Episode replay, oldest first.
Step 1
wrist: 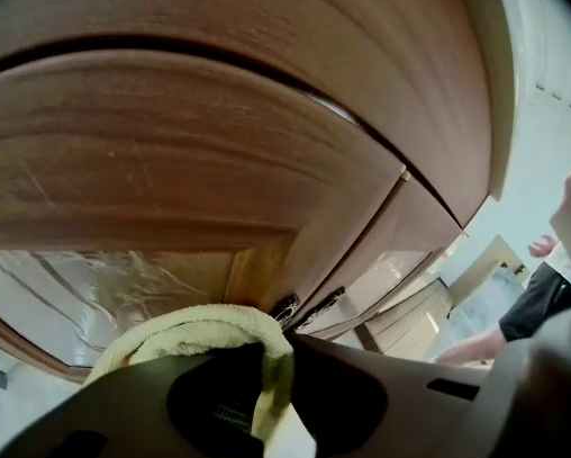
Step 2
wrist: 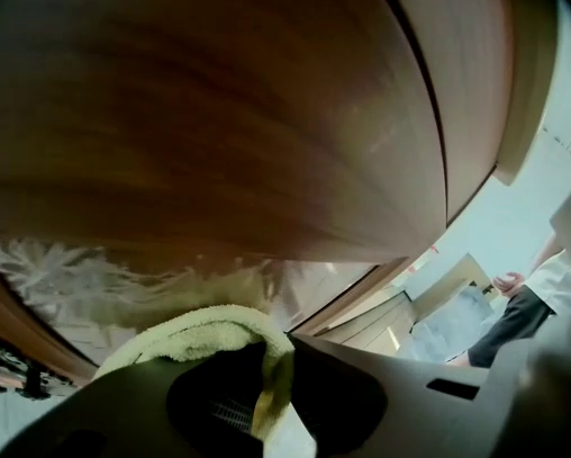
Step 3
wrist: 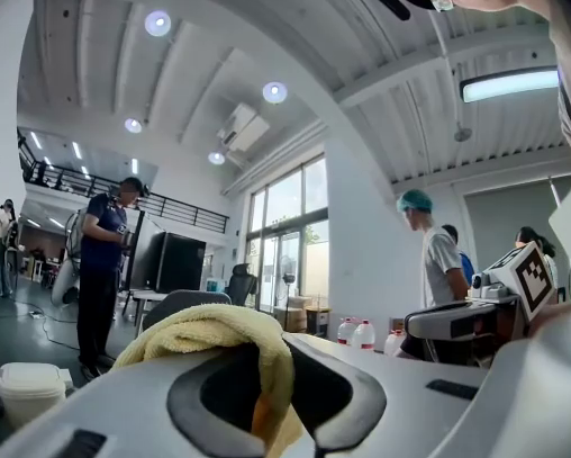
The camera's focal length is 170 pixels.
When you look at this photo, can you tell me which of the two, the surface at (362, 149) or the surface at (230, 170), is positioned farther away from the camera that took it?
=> The surface at (230, 170).
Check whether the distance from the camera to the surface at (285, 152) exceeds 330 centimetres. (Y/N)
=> Y.
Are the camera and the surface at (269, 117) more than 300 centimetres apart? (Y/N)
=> Y.
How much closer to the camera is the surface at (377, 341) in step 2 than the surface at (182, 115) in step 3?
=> 399.1 centimetres.
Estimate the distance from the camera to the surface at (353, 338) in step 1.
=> 73.5 centimetres.
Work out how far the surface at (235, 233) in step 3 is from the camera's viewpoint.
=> 635.4 centimetres.
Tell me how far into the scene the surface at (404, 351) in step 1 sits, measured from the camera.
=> 66.4 centimetres.
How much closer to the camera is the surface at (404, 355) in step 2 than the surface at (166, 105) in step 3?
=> 339.6 centimetres.
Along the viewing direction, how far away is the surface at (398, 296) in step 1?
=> 82.8 centimetres.
